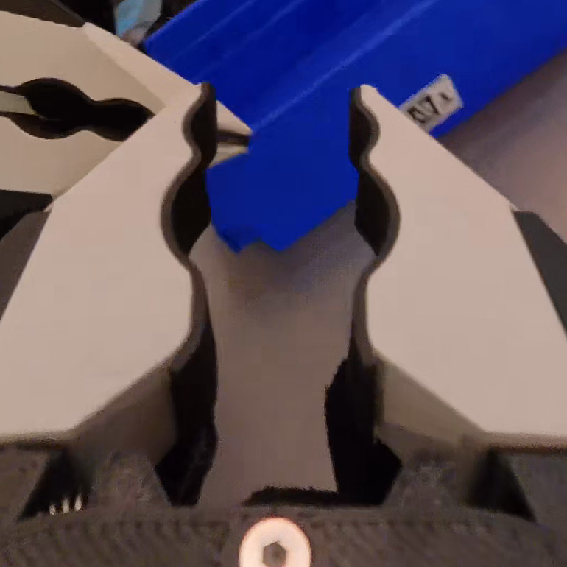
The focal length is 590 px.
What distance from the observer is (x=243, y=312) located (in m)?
0.401

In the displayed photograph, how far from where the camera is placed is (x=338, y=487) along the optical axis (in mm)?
312

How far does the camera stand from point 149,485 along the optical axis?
2.50 inches

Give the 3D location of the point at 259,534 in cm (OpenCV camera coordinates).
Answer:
(-0.2, 2.0, 5.8)

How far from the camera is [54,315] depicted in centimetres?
7.8

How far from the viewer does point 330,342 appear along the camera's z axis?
1.165 feet

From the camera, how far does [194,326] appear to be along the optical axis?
0.077 metres

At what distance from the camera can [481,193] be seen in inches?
3.83

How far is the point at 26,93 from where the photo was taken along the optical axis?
0.193 m

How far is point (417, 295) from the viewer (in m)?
0.081
